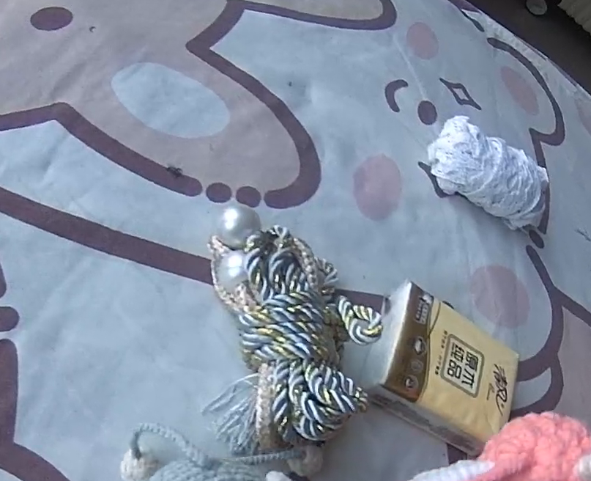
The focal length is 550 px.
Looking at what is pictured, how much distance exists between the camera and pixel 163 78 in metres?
0.284

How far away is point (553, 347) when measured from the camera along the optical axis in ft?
1.024

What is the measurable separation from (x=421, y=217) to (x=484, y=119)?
0.450 ft

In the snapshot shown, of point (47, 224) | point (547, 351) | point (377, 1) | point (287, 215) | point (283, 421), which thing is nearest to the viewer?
point (283, 421)

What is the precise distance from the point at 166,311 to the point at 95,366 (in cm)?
3.8

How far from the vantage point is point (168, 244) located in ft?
0.774

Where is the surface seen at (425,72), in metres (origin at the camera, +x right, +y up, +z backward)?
(0.097, 0.128, -0.385)

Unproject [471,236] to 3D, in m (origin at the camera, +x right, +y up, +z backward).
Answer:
(0.106, 0.007, -0.320)

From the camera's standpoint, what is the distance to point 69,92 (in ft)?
0.851

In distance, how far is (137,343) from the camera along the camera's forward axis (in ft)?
0.689

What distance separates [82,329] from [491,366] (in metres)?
0.186

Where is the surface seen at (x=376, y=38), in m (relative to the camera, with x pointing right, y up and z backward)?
(0.061, 0.151, -0.381)

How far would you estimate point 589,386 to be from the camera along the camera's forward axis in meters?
0.315

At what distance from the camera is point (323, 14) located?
0.371 meters

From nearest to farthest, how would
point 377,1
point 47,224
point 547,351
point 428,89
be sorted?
point 47,224, point 547,351, point 428,89, point 377,1

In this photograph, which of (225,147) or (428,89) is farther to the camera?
(428,89)

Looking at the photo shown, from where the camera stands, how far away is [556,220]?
376 millimetres

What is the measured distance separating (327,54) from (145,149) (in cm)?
15.2

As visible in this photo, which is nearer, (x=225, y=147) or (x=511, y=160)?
(x=225, y=147)

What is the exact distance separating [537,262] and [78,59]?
30.2cm

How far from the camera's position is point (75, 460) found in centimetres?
17.9

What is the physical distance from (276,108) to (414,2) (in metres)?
0.215

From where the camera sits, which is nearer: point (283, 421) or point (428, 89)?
point (283, 421)
